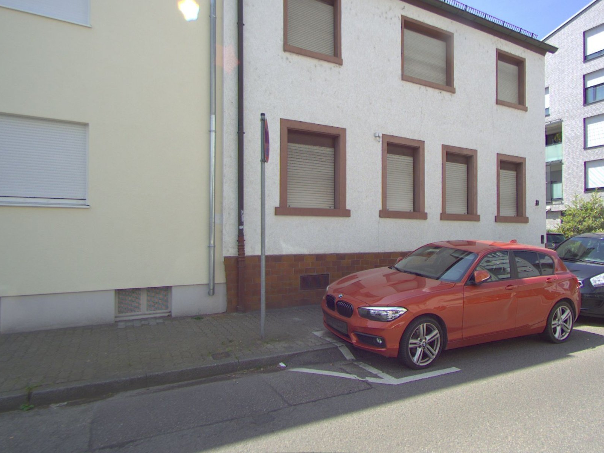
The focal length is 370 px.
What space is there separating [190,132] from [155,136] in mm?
593

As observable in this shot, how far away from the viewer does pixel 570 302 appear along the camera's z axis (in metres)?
5.68

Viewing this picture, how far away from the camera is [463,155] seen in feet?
32.4

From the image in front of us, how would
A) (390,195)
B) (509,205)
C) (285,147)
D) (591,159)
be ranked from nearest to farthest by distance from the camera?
(285,147), (390,195), (509,205), (591,159)

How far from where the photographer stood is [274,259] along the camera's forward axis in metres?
7.22

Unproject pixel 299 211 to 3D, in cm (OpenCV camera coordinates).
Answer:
(-4, -28, 743)

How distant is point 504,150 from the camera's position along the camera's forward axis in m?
10.5

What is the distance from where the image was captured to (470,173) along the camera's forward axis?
983 cm

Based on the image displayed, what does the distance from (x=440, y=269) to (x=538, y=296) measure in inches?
61.1

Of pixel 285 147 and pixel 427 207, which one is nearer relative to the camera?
pixel 285 147

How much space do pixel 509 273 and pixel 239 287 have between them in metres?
4.40

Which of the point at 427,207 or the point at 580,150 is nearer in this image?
the point at 427,207

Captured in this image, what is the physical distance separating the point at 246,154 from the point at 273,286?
2.46 m

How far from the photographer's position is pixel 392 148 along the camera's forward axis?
879 cm

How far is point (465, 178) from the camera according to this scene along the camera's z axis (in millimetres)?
9930

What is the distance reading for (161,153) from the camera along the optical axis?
6477mm

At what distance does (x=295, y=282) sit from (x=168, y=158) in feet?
10.6

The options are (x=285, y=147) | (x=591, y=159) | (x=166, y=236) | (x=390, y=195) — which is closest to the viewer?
(x=166, y=236)

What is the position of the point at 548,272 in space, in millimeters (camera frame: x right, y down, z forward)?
(3873, 699, 5733)

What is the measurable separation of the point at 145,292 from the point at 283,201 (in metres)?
2.98

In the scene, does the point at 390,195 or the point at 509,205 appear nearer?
the point at 390,195

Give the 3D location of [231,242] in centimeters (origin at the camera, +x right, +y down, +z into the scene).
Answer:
(-131, 29, 691)

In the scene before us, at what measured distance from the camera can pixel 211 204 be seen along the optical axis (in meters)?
6.80
